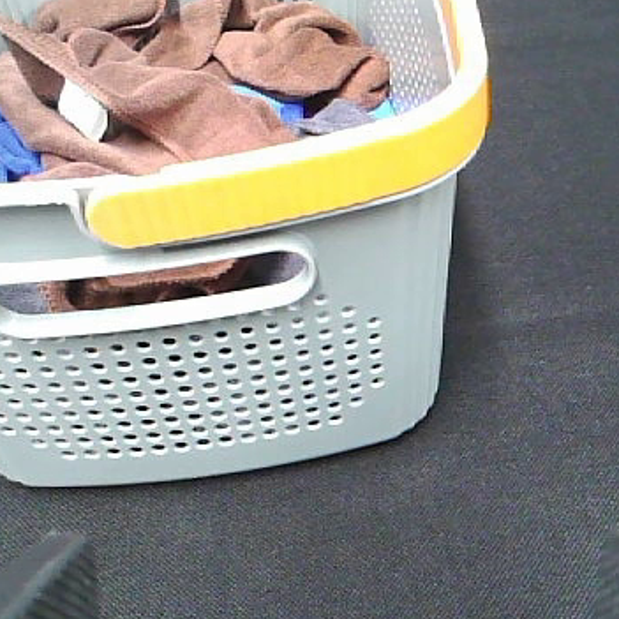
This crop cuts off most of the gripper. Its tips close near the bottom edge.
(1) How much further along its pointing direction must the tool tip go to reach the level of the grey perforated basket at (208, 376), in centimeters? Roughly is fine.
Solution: 24 centimeters
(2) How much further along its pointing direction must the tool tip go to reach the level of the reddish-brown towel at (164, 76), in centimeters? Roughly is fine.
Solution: 36 centimeters
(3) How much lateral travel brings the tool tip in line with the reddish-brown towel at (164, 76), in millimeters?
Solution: Left 85 millimeters
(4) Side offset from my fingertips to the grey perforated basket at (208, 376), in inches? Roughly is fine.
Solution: Left 2 inches
